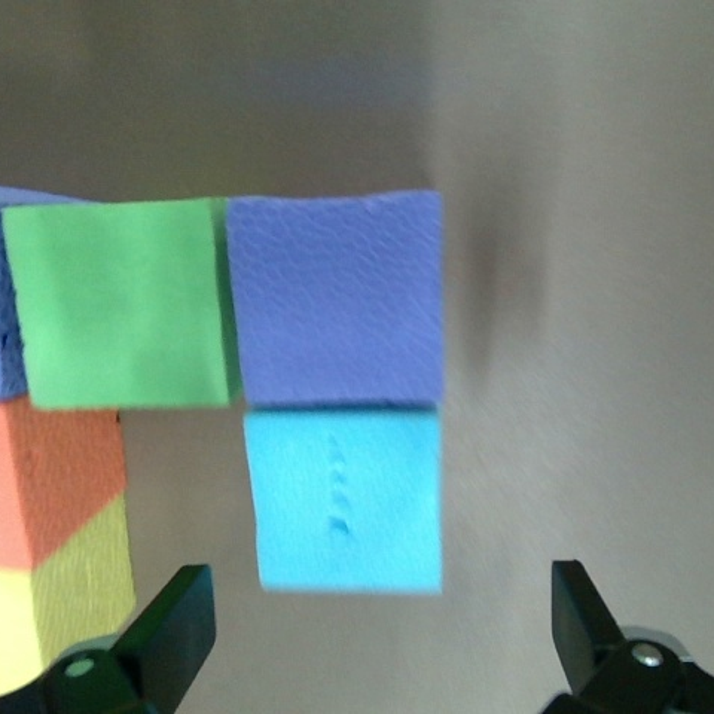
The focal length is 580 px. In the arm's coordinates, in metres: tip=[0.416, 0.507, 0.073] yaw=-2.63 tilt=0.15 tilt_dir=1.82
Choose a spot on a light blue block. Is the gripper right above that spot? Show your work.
Light blue block: at (347, 479)
Spot straight below the gripper: (387, 539)
Offset right in the picture ≈ -0.012 m
Offset up in the picture ≈ 0.020 m
Picture right, in the arm's axes = (cos(yaw), sin(yaw)) = (cos(-2.63), sin(-2.63)) = (-0.872, -0.490)
Picture up, in the arm's axes = (-sin(yaw), cos(yaw)) = (0.490, -0.872)
Move = offset right · picture right + offset up · picture up = -0.012 · (-0.872, -0.490) + 0.020 · (0.490, -0.872) = (0.020, -0.012) m
Target = tip + move = (0.416, 0.507) + (0.020, -0.012) = (0.436, 0.495) m
Length of the move = √(0.020² + (-0.012)²) = 0.023 m
Lined up (within 0.02 m)? 0.023 ≥ 0.02, so no
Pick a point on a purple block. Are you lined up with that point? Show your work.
Purple block: at (336, 275)
Spot straight below the gripper: (387, 539)
Offset right in the picture ≈ -0.012 m
Offset up in the picture ≈ 0.081 m
Picture right, in the arm's axes = (cos(yaw), sin(yaw)) = (cos(-2.63), sin(-2.63)) = (-0.872, -0.490)
Picture up, in the arm's axes = (-sin(yaw), cos(yaw)) = (0.490, -0.872)
Move = offset right · picture right + offset up · picture up = -0.012 · (-0.872, -0.490) + 0.081 · (0.490, -0.872) = (0.050, -0.065) m
Target = tip + move = (0.416, 0.507) + (0.050, -0.065) = (0.466, 0.442) m
Length of the move = √(0.050² + (-0.065)²) = 0.082 m
Lined up (within 0.02 m)? 0.082 ≥ 0.02, so no
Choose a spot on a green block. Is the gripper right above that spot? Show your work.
Green block: at (122, 283)
Spot straight below the gripper: (387, 539)
Offset right in the picture ≈ -0.071 m
Offset up in the picture ≈ 0.080 m
Picture right, in the arm's axes = (cos(yaw), sin(yaw)) = (cos(-2.63), sin(-2.63)) = (-0.872, -0.490)
Picture up, in the arm's axes = (-sin(yaw), cos(yaw)) = (0.490, -0.872)
Move = offset right · picture right + offset up · picture up = -0.071 · (-0.872, -0.490) + 0.080 · (0.490, -0.872) = (0.101, -0.035) m
Target = tip + move = (0.416, 0.507) + (0.101, -0.035) = (0.517, 0.472) m
Length of the move = √(0.101² + (-0.035)²) = 0.107 m
Lined up (within 0.02 m)? 0.107 ≥ 0.02, so no
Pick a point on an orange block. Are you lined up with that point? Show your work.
Orange block: at (29, 475)
Spot straight below the gripper: (387, 539)
Offset right in the picture ≈ -0.115 m
Offset up in the picture ≈ 0.018 m
Picture right, in the arm's axes = (cos(yaw), sin(yaw)) = (cos(-2.63), sin(-2.63)) = (-0.872, -0.490)
Picture up, in the arm's axes = (-sin(yaw), cos(yaw)) = (0.490, -0.872)
Move = offset right · picture right + offset up · picture up = -0.115 · (-0.872, -0.490) + 0.018 · (0.490, -0.872) = (0.109, 0.041) m
Target = tip + move = (0.416, 0.507) + (0.109, 0.041) = (0.525, 0.548) m
Length of the move = √(0.109² + 0.041²) = 0.116 m
Lined up (within 0.02 m)? 0.116 ≥ 0.02, so no
